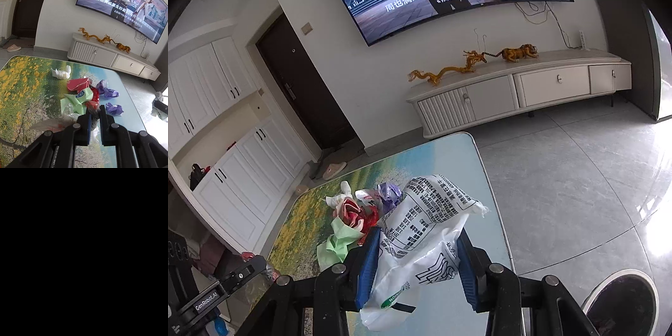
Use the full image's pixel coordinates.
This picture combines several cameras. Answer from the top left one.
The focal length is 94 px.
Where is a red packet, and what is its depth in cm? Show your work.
Pixel: (78, 84)
Edges: (67, 87), (90, 84)
Span in the image = √((90 - 67)² + (87 - 84)²) = 23 px
Physical span ≈ 7.4 cm
Depth = focal length × physical span / span in the image = 94 × 7.4 / 23 = 30.2 cm
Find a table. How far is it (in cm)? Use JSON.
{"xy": [20, 87], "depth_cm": 23.2}
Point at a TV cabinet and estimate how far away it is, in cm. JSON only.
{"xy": [112, 60], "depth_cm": 128.1}
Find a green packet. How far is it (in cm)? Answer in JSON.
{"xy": [77, 100], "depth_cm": 24.1}
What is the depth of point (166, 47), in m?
1.536
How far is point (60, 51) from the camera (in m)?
1.332
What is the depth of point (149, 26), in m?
1.161
